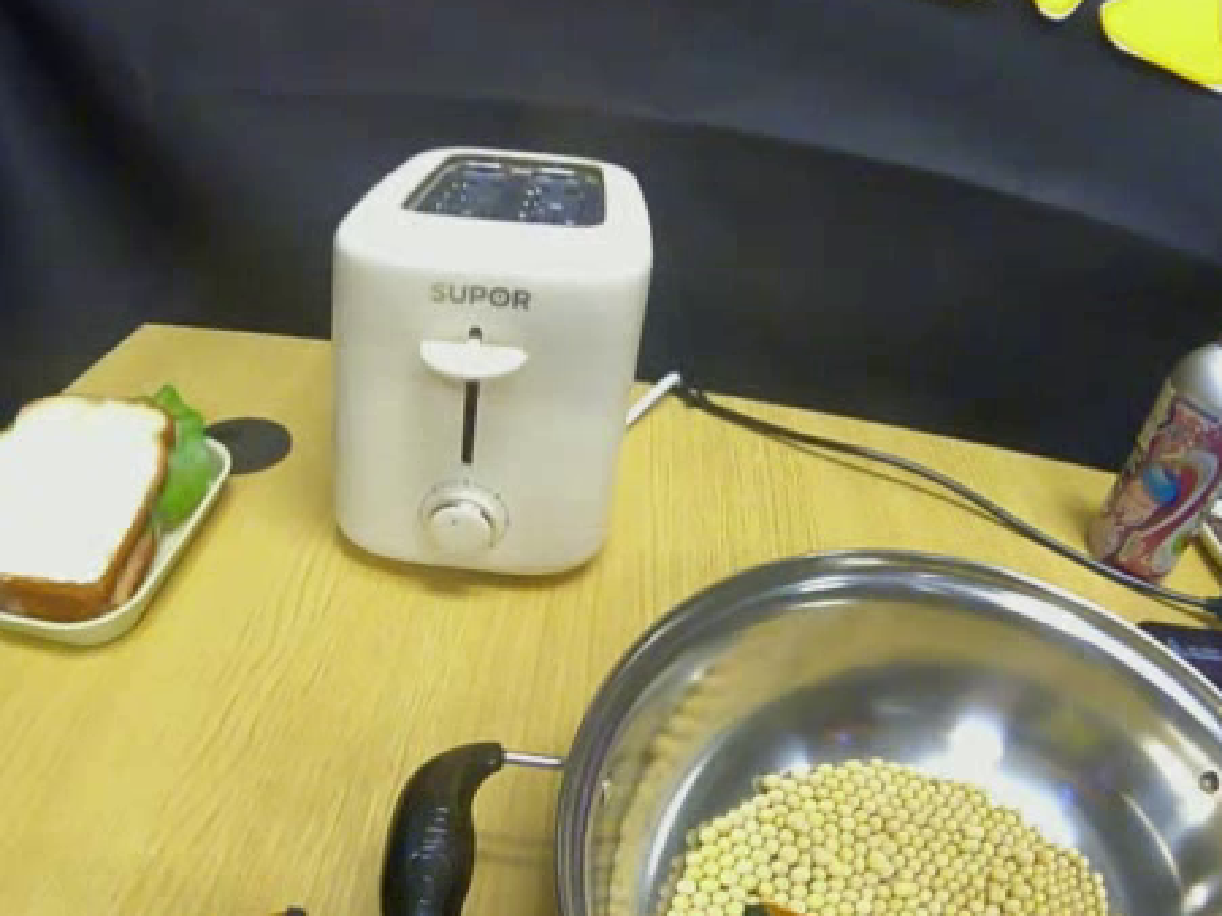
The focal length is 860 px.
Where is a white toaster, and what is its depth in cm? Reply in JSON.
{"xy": [497, 242], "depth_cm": 28.4}
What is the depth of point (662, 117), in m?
0.514
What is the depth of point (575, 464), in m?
0.327
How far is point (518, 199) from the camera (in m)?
0.341
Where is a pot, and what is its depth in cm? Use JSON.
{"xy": [857, 654], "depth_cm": 28.7}
